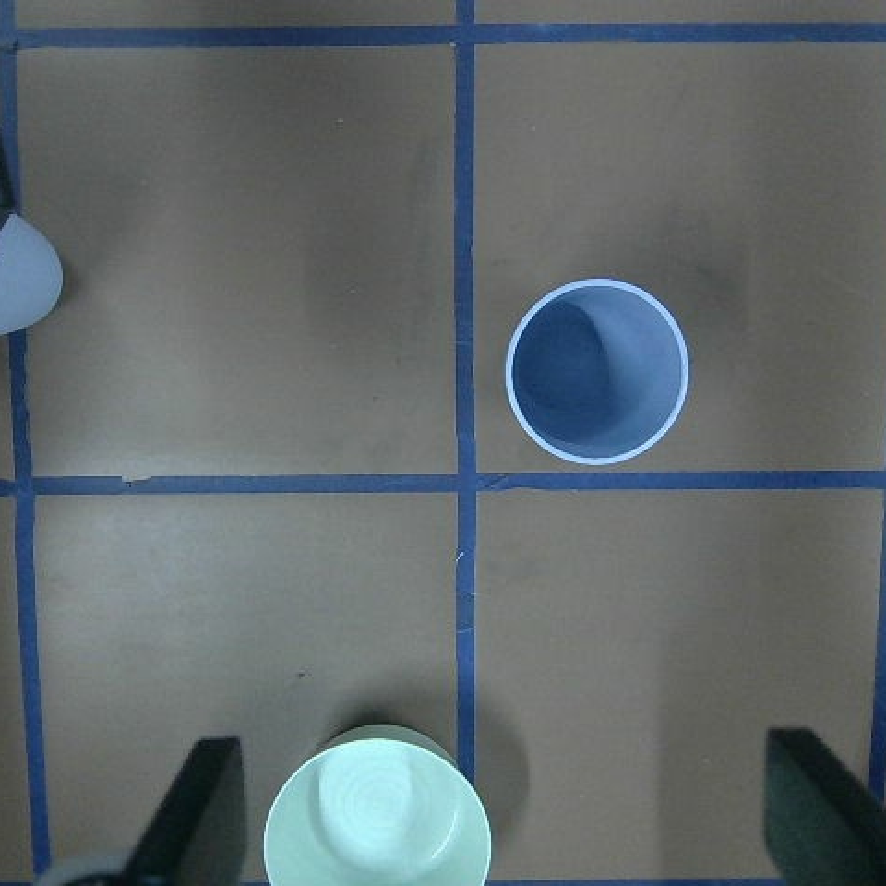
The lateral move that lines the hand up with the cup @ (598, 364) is 75 mm to the right.
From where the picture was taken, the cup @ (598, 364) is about 465 mm away.
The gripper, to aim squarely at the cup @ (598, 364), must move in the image up.
